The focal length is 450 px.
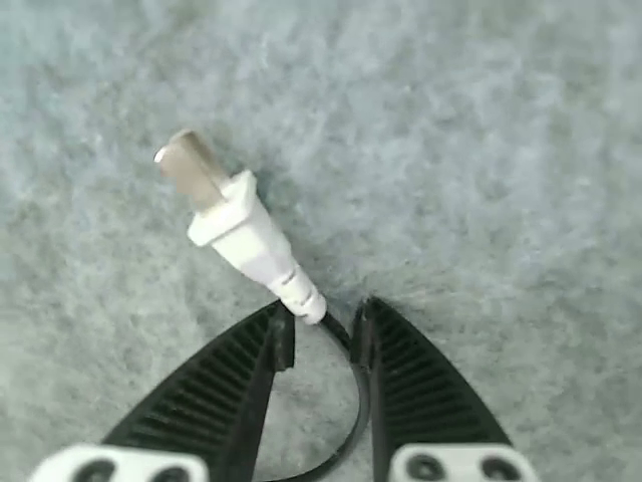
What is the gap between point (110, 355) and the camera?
0.161 metres

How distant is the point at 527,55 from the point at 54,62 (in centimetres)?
10.2

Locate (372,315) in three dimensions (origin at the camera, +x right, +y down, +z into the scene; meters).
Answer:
(0.010, 0.018, 0.111)

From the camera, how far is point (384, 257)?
4.25 inches

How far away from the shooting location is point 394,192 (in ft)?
0.324

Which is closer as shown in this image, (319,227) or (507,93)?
(507,93)

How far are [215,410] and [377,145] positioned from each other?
0.062m

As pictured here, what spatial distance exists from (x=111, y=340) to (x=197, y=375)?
7.7 cm

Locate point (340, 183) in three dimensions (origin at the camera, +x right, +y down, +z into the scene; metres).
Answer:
(0.002, -0.013, 0.101)

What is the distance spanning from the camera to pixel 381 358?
10.0 centimetres

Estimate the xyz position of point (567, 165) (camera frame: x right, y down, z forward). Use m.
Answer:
(0.045, -0.014, 0.086)

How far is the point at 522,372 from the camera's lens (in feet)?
0.377

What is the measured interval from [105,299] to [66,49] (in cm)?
7.6

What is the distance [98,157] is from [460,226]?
0.299 ft

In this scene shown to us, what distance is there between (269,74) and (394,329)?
6.3cm

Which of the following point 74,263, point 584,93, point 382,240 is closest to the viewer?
point 584,93

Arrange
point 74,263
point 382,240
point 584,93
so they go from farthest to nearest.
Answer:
point 74,263
point 382,240
point 584,93

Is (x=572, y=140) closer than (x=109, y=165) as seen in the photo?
Yes

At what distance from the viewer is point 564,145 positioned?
0.085 m

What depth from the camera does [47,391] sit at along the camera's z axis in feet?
0.608

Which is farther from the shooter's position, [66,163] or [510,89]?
[66,163]

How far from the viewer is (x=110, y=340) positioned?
156 mm

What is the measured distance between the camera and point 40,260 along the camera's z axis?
144 millimetres
